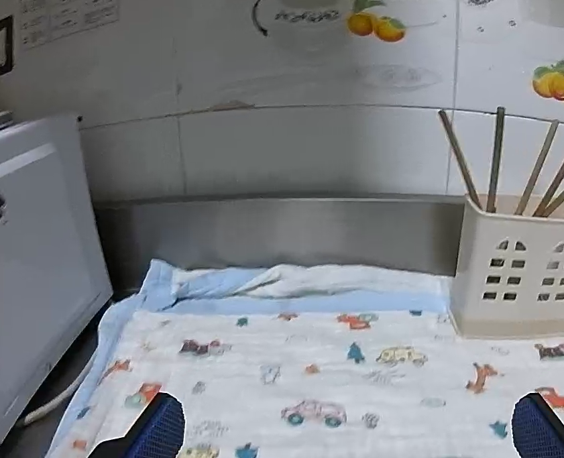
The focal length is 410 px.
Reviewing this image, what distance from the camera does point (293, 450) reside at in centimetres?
28.2

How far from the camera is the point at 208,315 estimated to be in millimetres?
464

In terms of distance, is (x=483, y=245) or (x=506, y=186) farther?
(x=506, y=186)

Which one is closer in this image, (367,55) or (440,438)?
(440,438)

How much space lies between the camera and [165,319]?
460mm

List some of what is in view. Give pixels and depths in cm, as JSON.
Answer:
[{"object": "printed cloth", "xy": [344, 383], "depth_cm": 34.6}]

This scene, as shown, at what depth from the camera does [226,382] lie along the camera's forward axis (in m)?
0.36

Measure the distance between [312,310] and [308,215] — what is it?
4.35 inches

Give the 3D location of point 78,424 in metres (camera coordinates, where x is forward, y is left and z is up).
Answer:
(0.300, 0.185, -0.160)

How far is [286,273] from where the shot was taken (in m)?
0.49

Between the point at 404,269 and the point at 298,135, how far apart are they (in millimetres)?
208

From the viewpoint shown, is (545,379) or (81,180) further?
(81,180)

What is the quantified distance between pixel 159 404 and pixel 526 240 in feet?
1.16

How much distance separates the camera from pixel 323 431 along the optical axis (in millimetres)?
297

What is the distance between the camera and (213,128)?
48.8 centimetres

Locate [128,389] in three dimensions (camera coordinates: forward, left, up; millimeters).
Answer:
(354, 152, -147)

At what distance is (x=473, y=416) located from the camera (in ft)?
0.95

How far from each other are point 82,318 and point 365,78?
1.382 feet
